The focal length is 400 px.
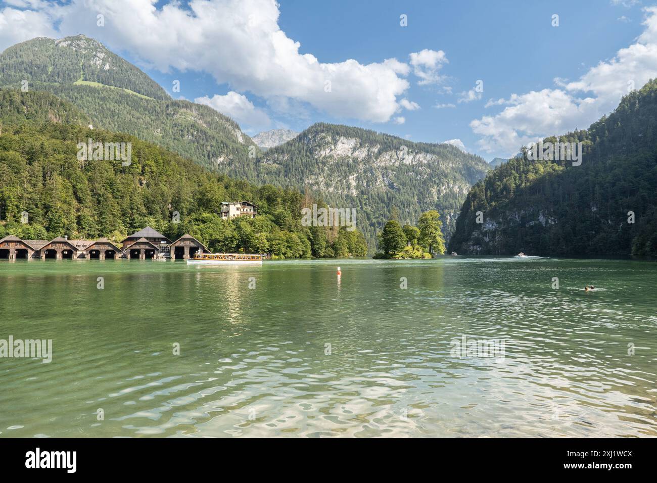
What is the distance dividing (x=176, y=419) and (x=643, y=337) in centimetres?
2006

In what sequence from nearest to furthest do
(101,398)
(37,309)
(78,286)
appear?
(101,398) < (37,309) < (78,286)

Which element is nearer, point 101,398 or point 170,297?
point 101,398

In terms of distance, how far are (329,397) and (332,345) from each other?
6249mm

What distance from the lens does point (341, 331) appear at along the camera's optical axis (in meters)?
20.0

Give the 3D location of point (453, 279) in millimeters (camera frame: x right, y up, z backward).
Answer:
(16736, -5038, -53594)

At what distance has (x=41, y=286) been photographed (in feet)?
136

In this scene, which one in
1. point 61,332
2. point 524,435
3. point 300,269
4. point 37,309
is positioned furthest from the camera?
point 300,269

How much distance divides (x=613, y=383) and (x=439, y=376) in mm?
5008

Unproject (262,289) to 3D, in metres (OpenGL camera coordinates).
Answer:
(-6.82, -4.90, -41.12)

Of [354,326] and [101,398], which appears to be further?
[354,326]

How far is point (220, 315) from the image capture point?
25.0 m

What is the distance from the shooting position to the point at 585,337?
1845cm

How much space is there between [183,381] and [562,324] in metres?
19.5

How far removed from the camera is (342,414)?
9.49m

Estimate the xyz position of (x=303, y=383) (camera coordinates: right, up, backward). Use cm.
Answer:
(-73, -423, -1192)

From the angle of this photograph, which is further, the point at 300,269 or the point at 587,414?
the point at 300,269

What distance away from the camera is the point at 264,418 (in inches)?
366

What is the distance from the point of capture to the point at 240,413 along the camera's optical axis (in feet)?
31.6

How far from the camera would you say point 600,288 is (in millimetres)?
39844

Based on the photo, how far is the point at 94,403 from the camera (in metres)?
10.2

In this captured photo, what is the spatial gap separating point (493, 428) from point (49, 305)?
99.0ft
